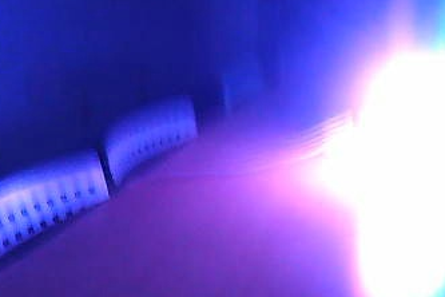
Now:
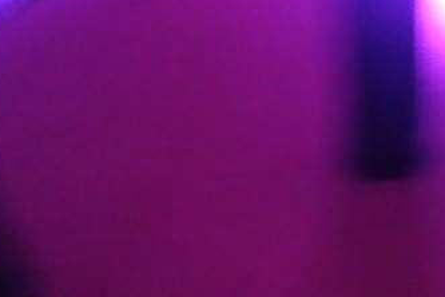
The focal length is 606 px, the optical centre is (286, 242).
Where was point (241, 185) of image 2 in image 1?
out of view
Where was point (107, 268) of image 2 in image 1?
out of view
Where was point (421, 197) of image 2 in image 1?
out of view
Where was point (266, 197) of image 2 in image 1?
out of view
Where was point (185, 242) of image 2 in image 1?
out of view
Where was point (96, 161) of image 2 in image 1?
out of view
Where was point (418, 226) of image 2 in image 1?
out of view
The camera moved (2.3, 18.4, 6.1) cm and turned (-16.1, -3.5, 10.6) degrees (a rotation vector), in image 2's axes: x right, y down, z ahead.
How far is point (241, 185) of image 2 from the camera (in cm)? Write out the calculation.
In image 1: out of view, so can't triangulate
Depth by eye ≈ 45.7 cm
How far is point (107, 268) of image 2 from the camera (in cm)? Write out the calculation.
In image 1: out of view, so can't triangulate
Depth by eye ≈ 40.6 cm
